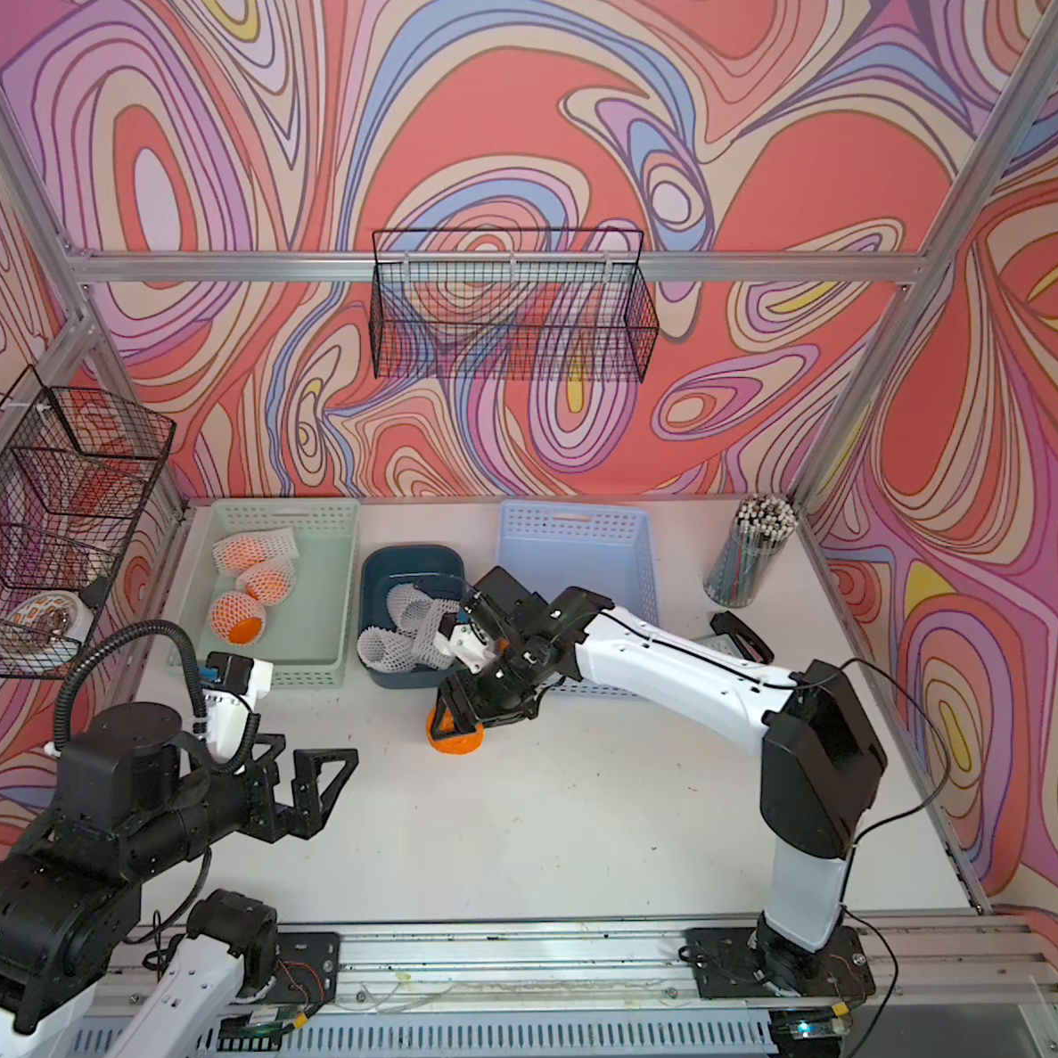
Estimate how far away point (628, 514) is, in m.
1.105
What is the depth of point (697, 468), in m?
1.221
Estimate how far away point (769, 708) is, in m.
0.491
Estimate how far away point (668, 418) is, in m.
1.137
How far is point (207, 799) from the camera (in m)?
0.489
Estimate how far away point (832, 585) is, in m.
1.158
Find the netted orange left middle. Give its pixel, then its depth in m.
(239, 620), 0.975 m
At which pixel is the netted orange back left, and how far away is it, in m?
(234, 553), 1.066 m
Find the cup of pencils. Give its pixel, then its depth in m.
(734, 578), 1.022 m
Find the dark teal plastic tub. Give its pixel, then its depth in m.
(436, 569), 1.075 m
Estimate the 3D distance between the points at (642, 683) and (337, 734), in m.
0.535
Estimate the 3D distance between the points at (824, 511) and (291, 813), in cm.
109.2
